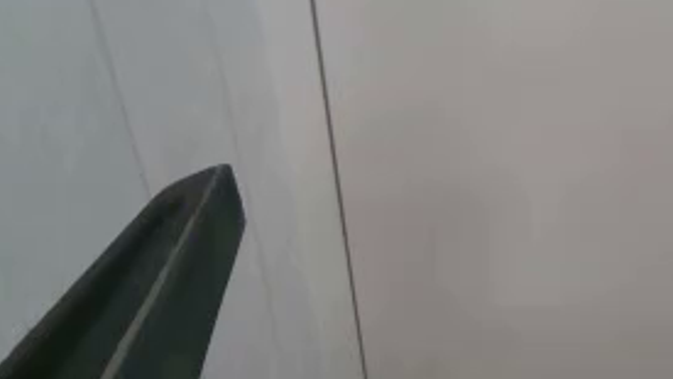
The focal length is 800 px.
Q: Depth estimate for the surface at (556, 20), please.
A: 50.8 centimetres
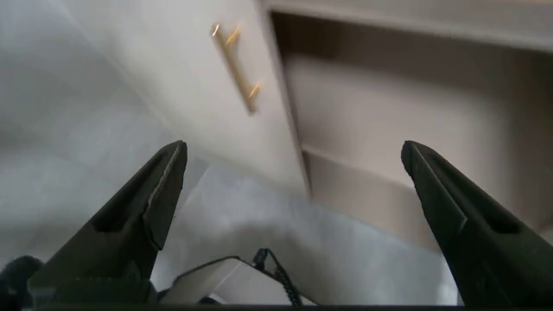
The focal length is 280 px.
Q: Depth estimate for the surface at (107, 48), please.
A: 52.6 centimetres
